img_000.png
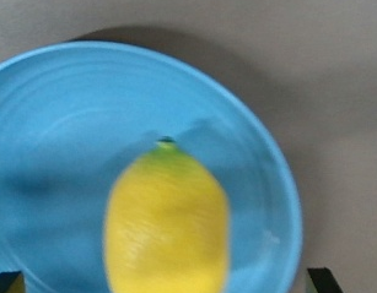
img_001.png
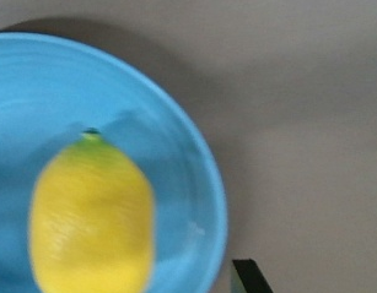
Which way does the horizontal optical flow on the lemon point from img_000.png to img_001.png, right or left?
Left
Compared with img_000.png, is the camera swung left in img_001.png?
No
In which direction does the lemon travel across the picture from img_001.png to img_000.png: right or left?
Right
